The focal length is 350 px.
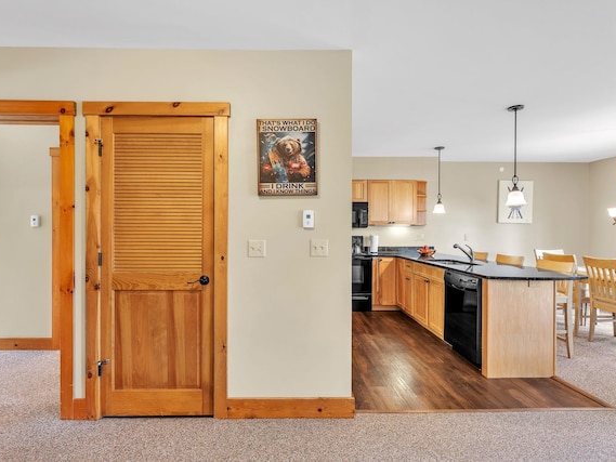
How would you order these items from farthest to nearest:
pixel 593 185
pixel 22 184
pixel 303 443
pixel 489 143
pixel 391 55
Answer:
1. pixel 593 185
2. pixel 489 143
3. pixel 22 184
4. pixel 391 55
5. pixel 303 443

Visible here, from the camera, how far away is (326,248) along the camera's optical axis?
7.70ft

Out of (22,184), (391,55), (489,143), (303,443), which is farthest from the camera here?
(489,143)

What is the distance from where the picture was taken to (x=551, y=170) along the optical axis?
6.47m

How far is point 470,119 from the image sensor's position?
4.05 m

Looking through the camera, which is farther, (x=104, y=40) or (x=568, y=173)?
(x=568, y=173)

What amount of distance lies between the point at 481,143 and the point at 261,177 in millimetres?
4064

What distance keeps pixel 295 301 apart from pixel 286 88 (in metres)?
1.44

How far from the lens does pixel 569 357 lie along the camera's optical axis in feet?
11.5

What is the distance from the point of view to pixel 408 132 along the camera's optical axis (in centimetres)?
462

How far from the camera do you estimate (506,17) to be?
2.12 metres

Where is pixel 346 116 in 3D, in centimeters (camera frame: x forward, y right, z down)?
(234, 26, -77)

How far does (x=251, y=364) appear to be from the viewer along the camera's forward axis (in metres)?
2.32

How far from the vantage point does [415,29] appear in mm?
2214

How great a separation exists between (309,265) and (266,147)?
0.84 meters

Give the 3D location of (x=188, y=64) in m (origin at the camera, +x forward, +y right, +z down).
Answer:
(2.30, -0.80, -1.12)

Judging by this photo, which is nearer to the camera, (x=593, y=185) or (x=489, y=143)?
(x=489, y=143)

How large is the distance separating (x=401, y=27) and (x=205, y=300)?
215cm

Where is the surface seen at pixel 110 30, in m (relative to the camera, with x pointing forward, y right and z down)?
(2.09, -1.21, -1.23)

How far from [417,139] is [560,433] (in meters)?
3.75

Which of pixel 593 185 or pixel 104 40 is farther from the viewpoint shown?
pixel 593 185

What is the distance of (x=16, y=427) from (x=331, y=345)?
6.81 feet

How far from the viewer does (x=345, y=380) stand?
2.34m
